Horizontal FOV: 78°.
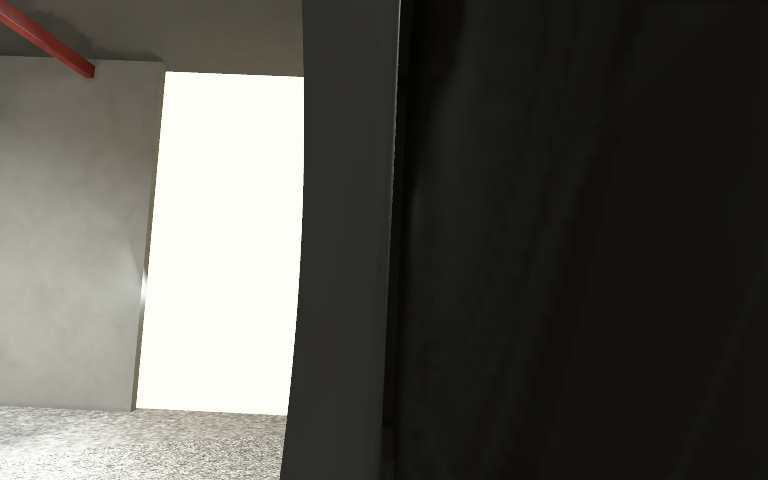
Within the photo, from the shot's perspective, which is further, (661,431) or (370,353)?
(661,431)

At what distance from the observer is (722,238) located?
0.551 ft

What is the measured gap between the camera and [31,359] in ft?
18.734

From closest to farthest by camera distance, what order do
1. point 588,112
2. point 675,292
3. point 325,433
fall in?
point 325,433
point 675,292
point 588,112

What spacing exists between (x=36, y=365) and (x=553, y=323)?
22.993 feet

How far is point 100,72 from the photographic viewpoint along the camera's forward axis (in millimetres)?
6012

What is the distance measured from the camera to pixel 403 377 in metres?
2.991

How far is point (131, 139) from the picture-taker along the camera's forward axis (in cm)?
593.2

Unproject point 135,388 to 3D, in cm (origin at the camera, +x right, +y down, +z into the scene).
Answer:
(-298.2, 178.2, 573.1)

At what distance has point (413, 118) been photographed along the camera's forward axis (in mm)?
3284

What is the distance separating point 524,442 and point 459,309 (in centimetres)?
39.1

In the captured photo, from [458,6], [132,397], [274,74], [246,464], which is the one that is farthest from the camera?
[274,74]

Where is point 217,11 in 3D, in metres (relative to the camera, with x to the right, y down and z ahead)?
(-1.705, -2.340, 4.890)

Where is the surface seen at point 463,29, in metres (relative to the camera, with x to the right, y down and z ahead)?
(0.147, -0.390, 0.884)

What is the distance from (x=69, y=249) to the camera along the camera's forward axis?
582.1 cm

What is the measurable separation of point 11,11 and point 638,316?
627.7 cm

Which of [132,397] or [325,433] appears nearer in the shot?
[325,433]

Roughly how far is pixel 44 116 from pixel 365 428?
24.310 ft

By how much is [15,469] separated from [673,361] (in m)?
5.216

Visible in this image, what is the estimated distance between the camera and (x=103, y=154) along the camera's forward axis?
233.04 inches

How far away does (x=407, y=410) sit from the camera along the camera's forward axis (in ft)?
7.576

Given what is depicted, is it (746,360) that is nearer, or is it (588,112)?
(746,360)

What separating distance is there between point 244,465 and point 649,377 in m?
4.659
